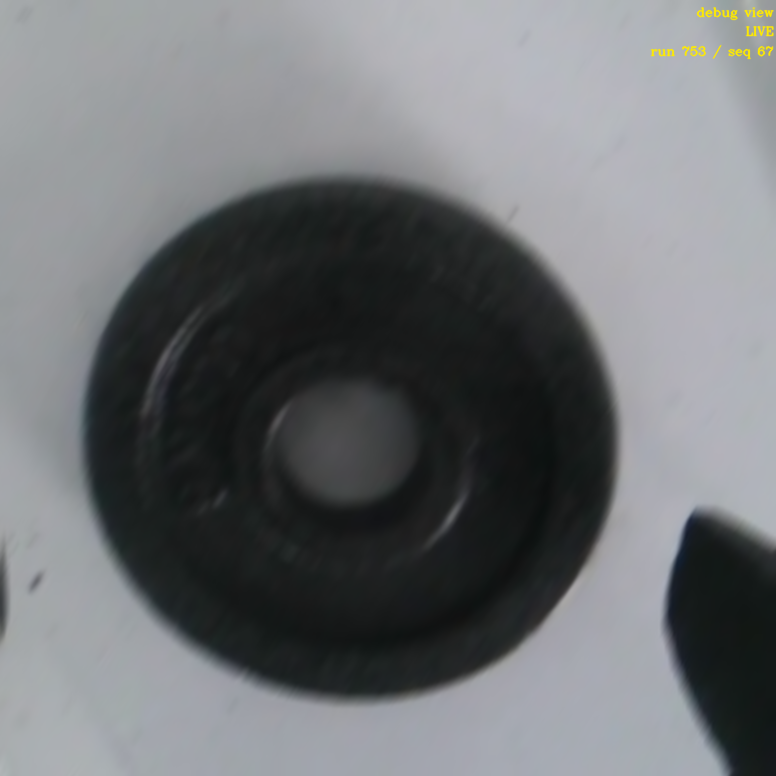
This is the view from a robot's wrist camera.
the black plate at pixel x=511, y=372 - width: 91 mm
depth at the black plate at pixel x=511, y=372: 136 mm
